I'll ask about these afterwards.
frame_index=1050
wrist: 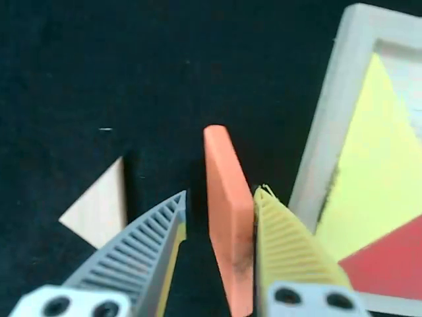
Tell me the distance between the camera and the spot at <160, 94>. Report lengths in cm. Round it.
12 cm

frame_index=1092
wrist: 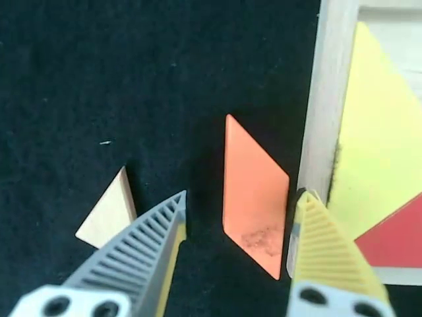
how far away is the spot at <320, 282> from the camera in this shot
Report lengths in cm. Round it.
8 cm

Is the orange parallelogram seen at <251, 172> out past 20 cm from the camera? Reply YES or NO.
NO

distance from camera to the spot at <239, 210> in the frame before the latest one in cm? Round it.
9 cm

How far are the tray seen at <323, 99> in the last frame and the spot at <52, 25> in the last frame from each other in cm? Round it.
10 cm

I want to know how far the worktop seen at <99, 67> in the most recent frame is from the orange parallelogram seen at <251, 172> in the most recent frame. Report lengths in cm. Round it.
7 cm

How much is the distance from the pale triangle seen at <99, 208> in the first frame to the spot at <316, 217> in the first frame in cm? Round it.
9 cm

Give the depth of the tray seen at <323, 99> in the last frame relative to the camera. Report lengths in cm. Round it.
11 cm

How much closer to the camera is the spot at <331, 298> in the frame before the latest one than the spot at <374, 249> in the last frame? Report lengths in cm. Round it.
6 cm

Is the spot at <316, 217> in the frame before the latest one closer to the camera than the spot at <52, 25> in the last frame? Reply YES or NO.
NO

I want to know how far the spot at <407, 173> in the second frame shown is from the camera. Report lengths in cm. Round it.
12 cm

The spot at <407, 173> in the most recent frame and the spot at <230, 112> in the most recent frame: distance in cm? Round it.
8 cm

